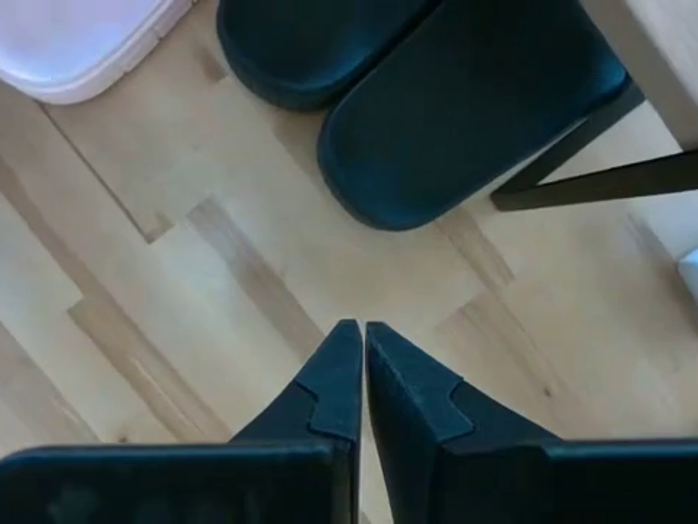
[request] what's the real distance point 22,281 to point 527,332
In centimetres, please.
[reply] Approx. 27.0 cm.
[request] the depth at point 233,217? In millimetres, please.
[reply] Approx. 246 mm.
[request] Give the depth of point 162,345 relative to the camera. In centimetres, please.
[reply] Approx. 24.7 cm.
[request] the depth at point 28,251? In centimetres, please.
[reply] Approx. 23.9 cm.
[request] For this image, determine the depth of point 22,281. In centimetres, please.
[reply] Approx. 24.0 cm.
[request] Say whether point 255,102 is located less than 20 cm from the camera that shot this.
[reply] No.
